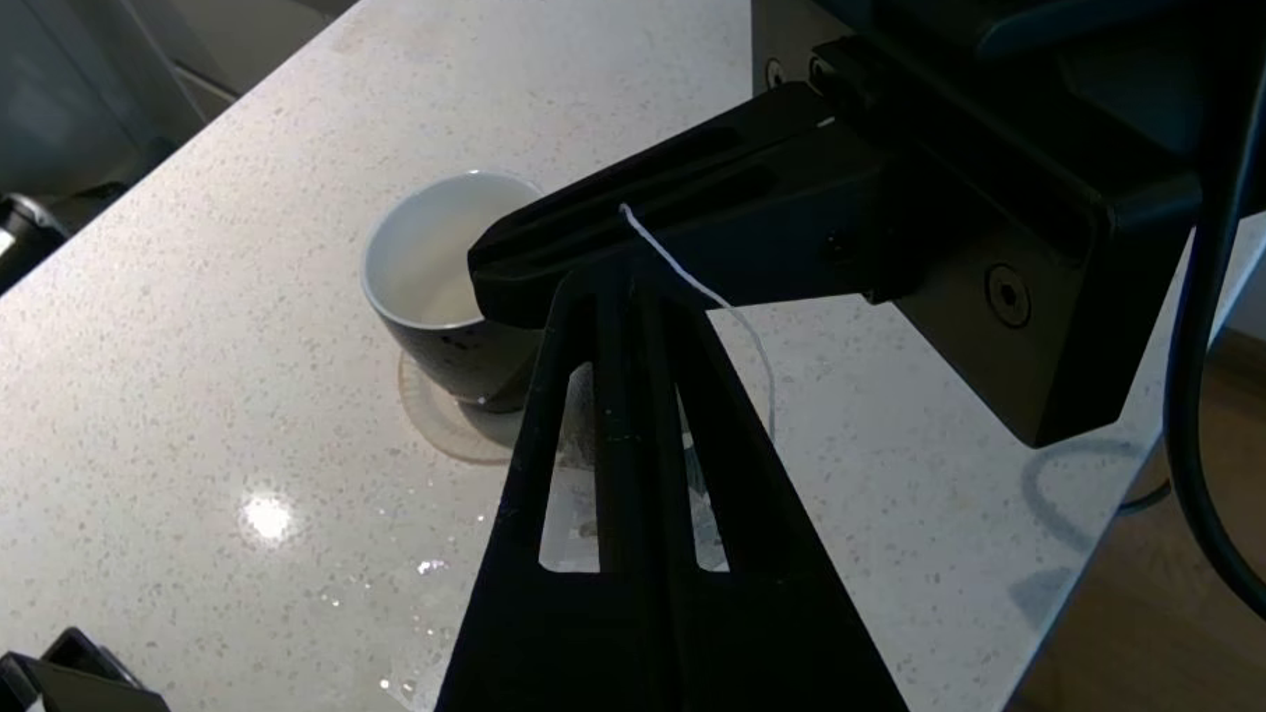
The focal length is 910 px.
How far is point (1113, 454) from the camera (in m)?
0.381
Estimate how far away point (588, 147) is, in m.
0.558
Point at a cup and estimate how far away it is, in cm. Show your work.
Pixel: (472, 352)
Edges: (450, 393), (452, 177)
Size in the image = sqrt((452 - 450)^2 + (393 - 177)^2) = 216 px
Physical size ≈ 10.1 cm
Distance = focal length * physical size / size in the image = 910 * 10.1 / 216 = 42.6 cm
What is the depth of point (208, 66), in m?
1.246
